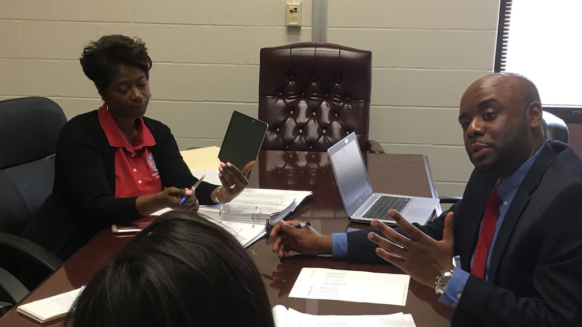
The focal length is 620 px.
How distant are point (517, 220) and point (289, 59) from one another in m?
2.11

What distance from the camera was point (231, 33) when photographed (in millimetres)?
3555

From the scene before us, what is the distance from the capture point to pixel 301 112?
3.22m

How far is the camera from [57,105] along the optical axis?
2.39 metres

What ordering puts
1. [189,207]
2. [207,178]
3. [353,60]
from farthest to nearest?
1. [353,60]
2. [207,178]
3. [189,207]

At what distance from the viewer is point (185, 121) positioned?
371cm

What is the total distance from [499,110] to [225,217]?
913mm

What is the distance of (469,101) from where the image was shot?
1.44 metres

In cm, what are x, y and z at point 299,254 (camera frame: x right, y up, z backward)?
(2, -24, -163)

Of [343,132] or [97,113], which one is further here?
[343,132]

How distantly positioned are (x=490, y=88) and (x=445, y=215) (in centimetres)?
44

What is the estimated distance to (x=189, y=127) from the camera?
3714 millimetres

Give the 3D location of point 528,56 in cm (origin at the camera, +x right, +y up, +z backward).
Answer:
(139, 63, -361)

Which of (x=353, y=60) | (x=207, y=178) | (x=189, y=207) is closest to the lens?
(x=189, y=207)

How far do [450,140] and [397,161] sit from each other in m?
0.93

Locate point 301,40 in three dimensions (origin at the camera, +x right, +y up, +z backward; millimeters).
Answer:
(61, 694, -3533)

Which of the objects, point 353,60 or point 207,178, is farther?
point 353,60

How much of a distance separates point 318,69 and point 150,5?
41.9 inches

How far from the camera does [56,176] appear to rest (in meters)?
2.07

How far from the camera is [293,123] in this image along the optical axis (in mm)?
3225

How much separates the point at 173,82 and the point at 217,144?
0.43 metres

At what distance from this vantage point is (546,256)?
1190 millimetres
